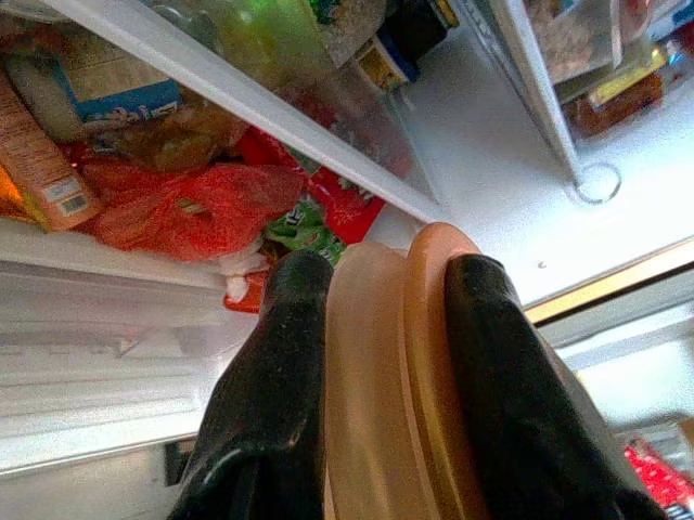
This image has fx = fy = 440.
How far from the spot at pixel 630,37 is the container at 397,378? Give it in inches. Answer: 14 inches
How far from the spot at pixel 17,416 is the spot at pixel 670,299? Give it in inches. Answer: 28 inches
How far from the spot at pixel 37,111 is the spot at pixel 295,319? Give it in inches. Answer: 13 inches
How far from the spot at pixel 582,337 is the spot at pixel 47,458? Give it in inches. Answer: 24 inches
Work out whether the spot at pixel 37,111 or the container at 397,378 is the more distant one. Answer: the spot at pixel 37,111
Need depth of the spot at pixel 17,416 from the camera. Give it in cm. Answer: 50 centimetres
